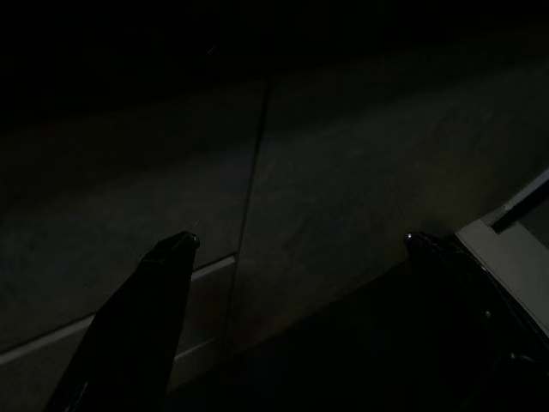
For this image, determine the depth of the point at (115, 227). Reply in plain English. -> Measured from the camera, the point at (115, 227) is 7.6 in away.
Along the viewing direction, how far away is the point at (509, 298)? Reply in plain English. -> Seen from the camera, the point at (509, 298) lies at a depth of 2.9 in.
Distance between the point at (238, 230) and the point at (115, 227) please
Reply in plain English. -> Between the point at (238, 230) and the point at (115, 227), the distance is 4.1 in.
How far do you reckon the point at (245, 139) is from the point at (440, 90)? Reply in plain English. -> The distance separating the point at (245, 139) and the point at (440, 90) is roughly 7.1 in.
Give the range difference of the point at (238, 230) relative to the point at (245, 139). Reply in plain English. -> With the point at (245, 139) set to zero depth, the point at (238, 230) sits at 3.0 in.
